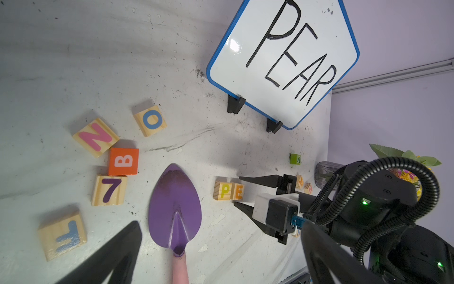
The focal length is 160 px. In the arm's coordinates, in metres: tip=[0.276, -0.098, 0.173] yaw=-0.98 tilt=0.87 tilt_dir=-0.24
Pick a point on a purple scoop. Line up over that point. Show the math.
Purple scoop: at (175, 210)
Going straight down, the gripper lands at: (145, 187)
Offset right in the picture ≈ 0.033 m
Offset up in the picture ≈ -0.030 m
Picture right, in the arm's axes = (cos(yaw), sin(yaw)) = (cos(-0.98), sin(-0.98)) = (0.557, -0.830)
Picture up, in the arm's axes = (-sin(yaw), cos(yaw)) = (0.830, 0.557)
Move = offset right × picture right + offset up × picture up = 0.033 × (0.557, -0.830) + (-0.030) × (0.830, 0.557) = (-0.007, -0.044) m
Goal = tip + move = (0.276, -0.098) + (-0.007, -0.044) = (0.269, -0.142) m
Length of the move = √((-0.007)² + (-0.044)²) = 0.045 m
Already lined up (within 0.02 m)? 0.045 ≥ 0.02, so no
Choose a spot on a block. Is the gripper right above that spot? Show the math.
Block: at (97, 137)
Going straight down, the gripper lands at: (145, 187)
Offset right in the picture ≈ -0.055 m
Offset up in the picture ≈ 0.058 m
Picture right, in the arm's axes = (cos(yaw), sin(yaw)) = (cos(-0.98), sin(-0.98)) = (0.557, -0.830)
Picture up, in the arm's axes = (-sin(yaw), cos(yaw)) = (0.830, 0.557)
Move = offset right × picture right + offset up × picture up = -0.055 × (0.557, -0.830) + 0.058 × (0.830, 0.557) = (0.018, 0.078) m
Goal = tip + move = (0.276, -0.098) + (0.018, 0.078) = (0.294, -0.020) m
Length of the move = √(0.018² + 0.078²) = 0.080 m
Lined up (within 0.02 m)? 0.080 ≥ 0.02, so no
